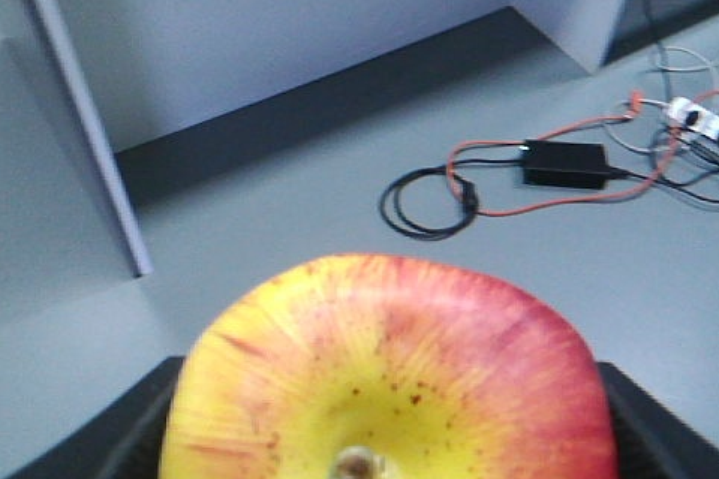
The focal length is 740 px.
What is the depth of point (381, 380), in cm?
9.4
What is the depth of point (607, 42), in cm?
173.5
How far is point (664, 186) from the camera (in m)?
1.585
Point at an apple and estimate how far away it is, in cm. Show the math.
Position in the image: (388, 437)
Edge pixels: (167, 432), (611, 432)
Size in the image = 611 − 167 = 444 px
True size ≈ 5.5 cm
Depth = focal length × true size / size in the image = 740 × 5.5 / 444 = 9.2 cm
